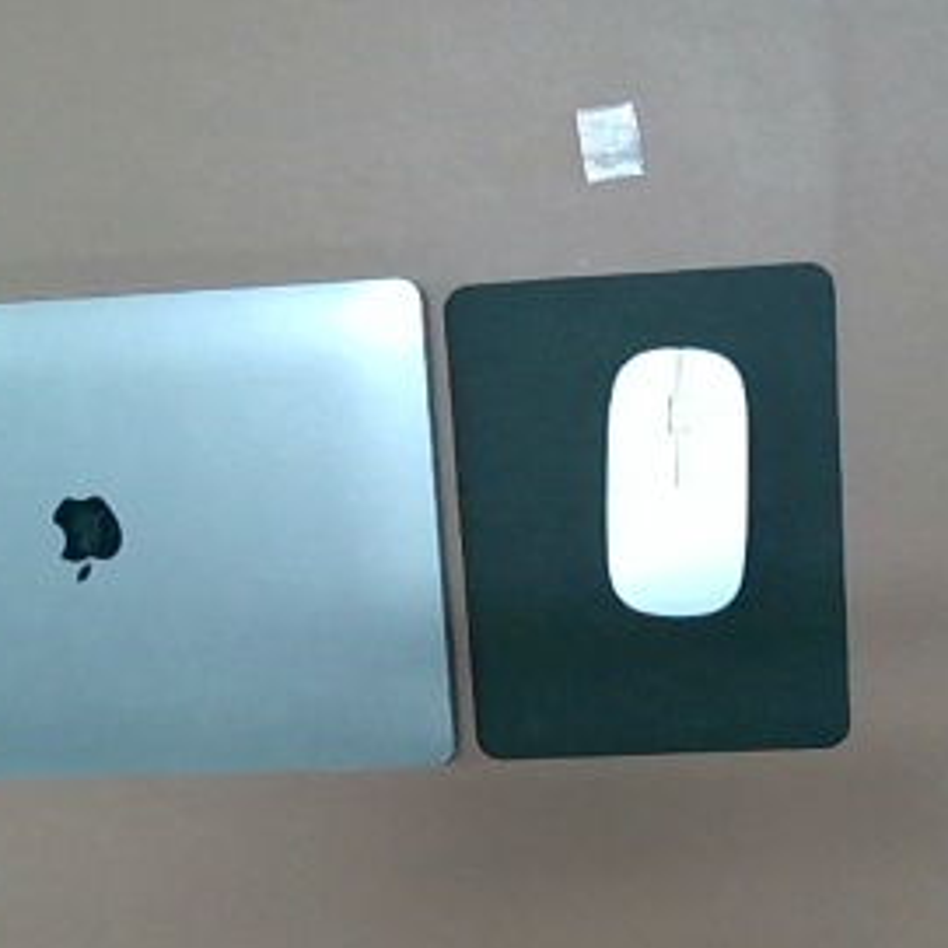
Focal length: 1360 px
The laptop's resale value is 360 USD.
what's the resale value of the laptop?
The laptop's resale value is 360 USD.

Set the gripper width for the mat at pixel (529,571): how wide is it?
16.1 cm

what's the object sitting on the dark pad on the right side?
A white computer mouse

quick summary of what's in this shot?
A closed silver laptop with an Apple logo sits beside a dark mouse pad with a white mouse on it, and a small shiny whitish square lies above them on a brownish surface.

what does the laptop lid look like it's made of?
Metal, probably aluminum

